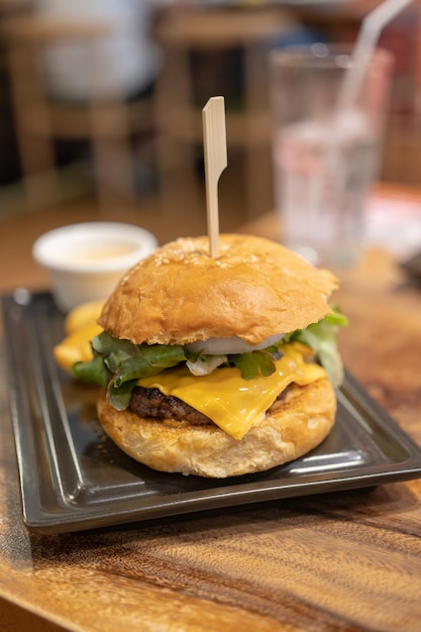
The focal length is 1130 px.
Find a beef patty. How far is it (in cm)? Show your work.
Location: (168, 407)
Edges: (129, 405), (281, 399)
Size in the image = √((281 - 129)² + (405 - 399)²) = 152 px
True size ≈ 6.7 cm
Depth = focal length · true size / size in the image = 1130 · 6.7 / 152 = 49.8 cm
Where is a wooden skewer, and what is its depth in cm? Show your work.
Location: (214, 164)
Edges: (212, 256), (214, 97)
Size in the image = √((214 - 212)² + (256 - 97)²) = 159 px
True size ≈ 7.1 cm
Depth = focal length · true size / size in the image = 1130 · 7.1 / 159 = 50.5 cm
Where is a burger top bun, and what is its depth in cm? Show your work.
Location: (217, 293)
Edges: (106, 303), (336, 281)
Size in the image = √((336 - 106)² + (303 - 281)²) = 231 px
True size ≈ 10.2 cm
Depth = focal length · true size / size in the image = 1130 · 10.2 / 231 = 49.9 cm
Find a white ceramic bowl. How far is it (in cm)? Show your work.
Location: (90, 258)
Edges: (49, 273), (154, 236)
Size in the image = √((154 - 49)² + (273 - 236)²) = 111 px
True size ≈ 7.0 cm
Depth = focal length · true size / size in the image = 1130 · 7.0 / 111 = 71.3 cm
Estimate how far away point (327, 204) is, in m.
0.774
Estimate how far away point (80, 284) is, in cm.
67.3
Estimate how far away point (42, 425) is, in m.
0.543
